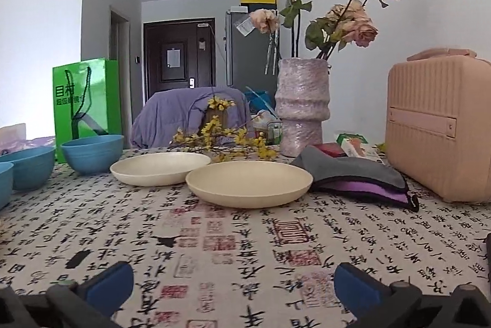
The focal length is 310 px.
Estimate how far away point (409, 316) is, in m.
0.072
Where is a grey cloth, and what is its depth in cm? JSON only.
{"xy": [322, 166], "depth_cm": 47.4}
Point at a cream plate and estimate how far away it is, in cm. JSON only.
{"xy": [244, 183], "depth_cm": 52.2}
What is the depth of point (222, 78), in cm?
470.6
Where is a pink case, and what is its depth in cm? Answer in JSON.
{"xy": [456, 108], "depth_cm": 35.1}
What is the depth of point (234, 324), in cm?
20.9
